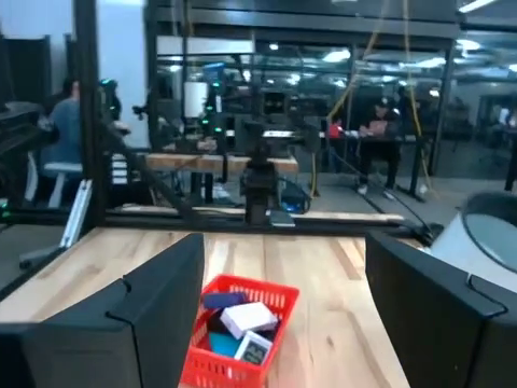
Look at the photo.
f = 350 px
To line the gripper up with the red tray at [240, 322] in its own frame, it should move 3.1 cm to the left and 21.8 cm down.
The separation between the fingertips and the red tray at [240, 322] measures 30.8 cm.
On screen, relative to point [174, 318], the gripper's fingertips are higher.
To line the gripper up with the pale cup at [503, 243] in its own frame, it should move 27.2 cm to the right and 14.1 cm down.
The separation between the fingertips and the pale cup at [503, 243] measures 40.0 cm.
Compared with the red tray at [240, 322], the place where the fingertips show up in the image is higher.
